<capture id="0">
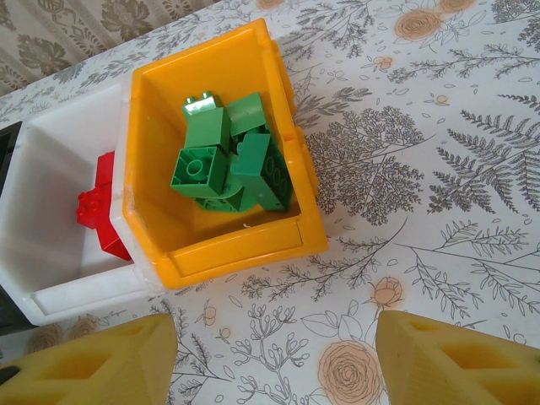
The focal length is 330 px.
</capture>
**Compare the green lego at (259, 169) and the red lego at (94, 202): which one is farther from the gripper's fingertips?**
red lego

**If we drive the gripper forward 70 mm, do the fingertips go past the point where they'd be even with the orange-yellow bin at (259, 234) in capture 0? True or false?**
false

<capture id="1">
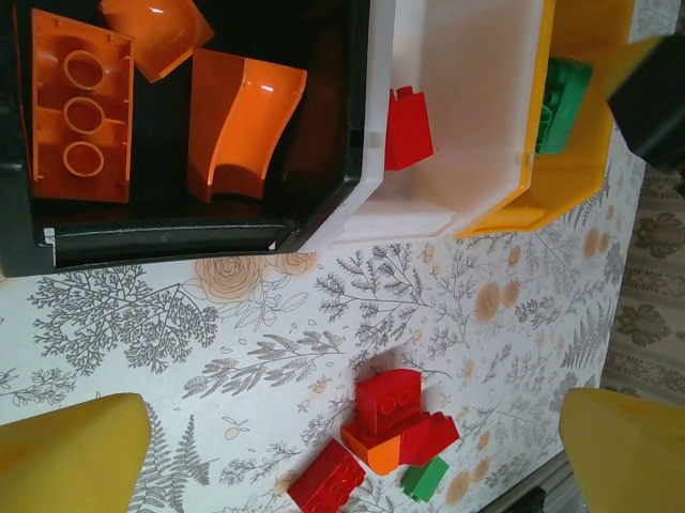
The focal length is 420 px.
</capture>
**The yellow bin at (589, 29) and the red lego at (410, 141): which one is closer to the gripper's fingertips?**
red lego

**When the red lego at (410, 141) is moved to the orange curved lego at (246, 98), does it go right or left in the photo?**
left

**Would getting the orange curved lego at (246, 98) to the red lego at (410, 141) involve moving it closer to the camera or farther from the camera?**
farther

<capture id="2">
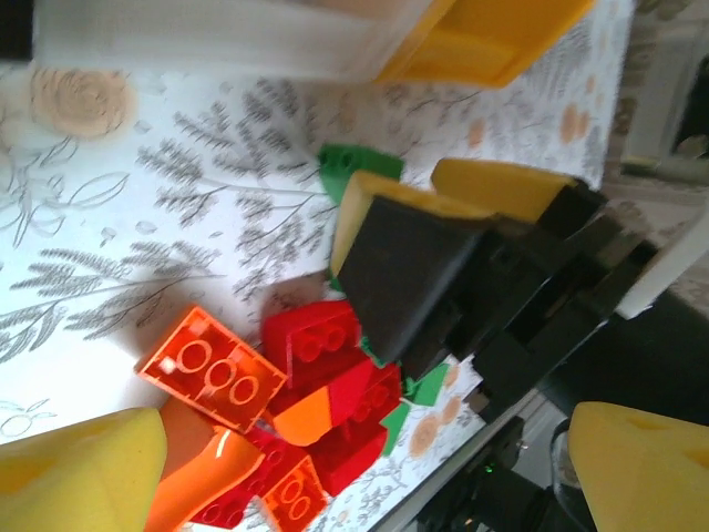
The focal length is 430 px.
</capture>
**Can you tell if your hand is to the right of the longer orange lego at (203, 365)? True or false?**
true

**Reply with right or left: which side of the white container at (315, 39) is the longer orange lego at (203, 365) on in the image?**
left

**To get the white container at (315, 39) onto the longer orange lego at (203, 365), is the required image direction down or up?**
down

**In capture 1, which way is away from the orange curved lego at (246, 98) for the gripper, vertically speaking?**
down

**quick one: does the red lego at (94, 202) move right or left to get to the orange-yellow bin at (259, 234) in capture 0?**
right

